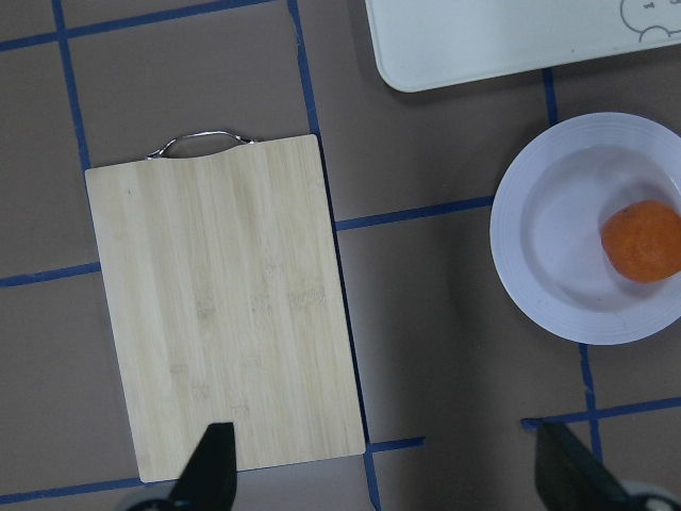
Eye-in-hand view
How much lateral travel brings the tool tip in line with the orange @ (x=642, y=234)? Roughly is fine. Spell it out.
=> twenty-six centimetres right
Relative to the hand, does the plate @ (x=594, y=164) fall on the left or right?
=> right
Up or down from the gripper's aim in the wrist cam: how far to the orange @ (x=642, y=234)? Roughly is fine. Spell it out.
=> five centimetres up
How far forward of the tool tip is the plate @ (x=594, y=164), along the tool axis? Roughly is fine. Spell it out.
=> thirty-four centimetres
